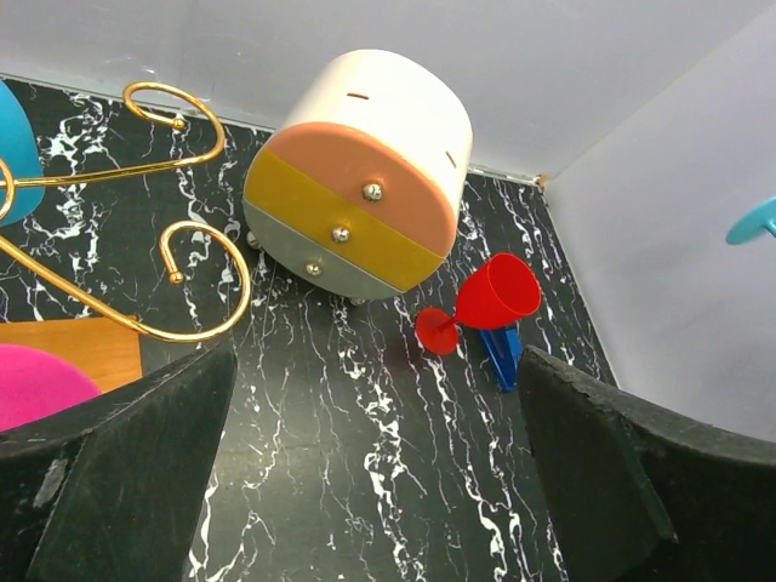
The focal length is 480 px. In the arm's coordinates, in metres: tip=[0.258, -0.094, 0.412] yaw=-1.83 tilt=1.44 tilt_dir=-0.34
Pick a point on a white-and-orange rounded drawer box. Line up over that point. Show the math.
White-and-orange rounded drawer box: pixel (354, 187)
Where the gripper would land: (169, 502)
Gap right in the image ≈ 0.085 m
Gap up in the image ≈ 0.274 m
Image right, in the arm's axes = (cos(yaw), sin(yaw)) = (cos(-1.83), sin(-1.83)) = (-0.256, -0.967)
Image up, in the arm's axes = (-sin(yaw), cos(yaw)) = (0.967, -0.256)
Move = gap right × image right + gap up × image up = 0.085 × (-0.256, -0.967) + 0.274 × (0.967, -0.256) = (0.243, -0.152) m
New position = tip + move = (0.258, -0.094) + (0.243, -0.152) = (0.501, -0.246) m
Distance to move = √(0.243² + (-0.152)²) = 0.287 m
Lined up to begin with (within 0.02 m)? 0.287 ≥ 0.02, so no
